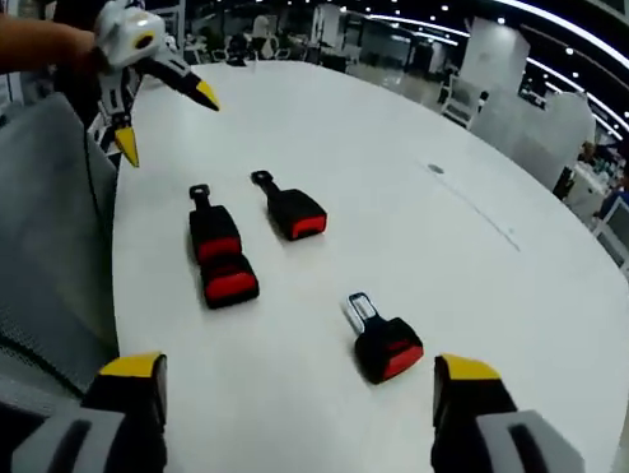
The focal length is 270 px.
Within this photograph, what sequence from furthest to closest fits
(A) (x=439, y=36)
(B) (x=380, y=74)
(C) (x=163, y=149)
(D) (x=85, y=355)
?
(B) (x=380, y=74) → (A) (x=439, y=36) → (C) (x=163, y=149) → (D) (x=85, y=355)

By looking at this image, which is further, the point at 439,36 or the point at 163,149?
the point at 439,36

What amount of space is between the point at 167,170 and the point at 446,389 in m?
0.452

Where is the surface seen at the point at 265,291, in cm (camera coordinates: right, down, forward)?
(-4.7, 5.4, 25.7)

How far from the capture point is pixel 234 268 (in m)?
0.232

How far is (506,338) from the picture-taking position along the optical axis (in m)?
0.255

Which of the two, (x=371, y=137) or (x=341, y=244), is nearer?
(x=341, y=244)

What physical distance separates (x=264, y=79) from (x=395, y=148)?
0.705 meters

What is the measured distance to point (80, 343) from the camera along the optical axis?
15.9 centimetres

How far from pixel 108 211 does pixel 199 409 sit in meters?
0.330

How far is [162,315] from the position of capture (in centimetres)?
21.3

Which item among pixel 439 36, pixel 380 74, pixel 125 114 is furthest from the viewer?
pixel 380 74

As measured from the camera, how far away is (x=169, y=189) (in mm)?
349

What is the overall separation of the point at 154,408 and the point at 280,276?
20.7 centimetres

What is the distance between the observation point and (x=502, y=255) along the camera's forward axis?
373mm

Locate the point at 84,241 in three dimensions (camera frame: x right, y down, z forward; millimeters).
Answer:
(-270, 5, 234)

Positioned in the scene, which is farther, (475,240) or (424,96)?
(424,96)

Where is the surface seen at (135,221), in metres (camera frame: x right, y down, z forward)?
(-0.229, -0.021, 0.292)

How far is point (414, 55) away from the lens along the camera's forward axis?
365.8 centimetres

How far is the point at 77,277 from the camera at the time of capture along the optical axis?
0.196 metres

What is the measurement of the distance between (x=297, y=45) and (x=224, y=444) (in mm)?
5042

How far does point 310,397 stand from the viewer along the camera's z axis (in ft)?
0.620

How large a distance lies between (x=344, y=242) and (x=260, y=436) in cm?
23.2
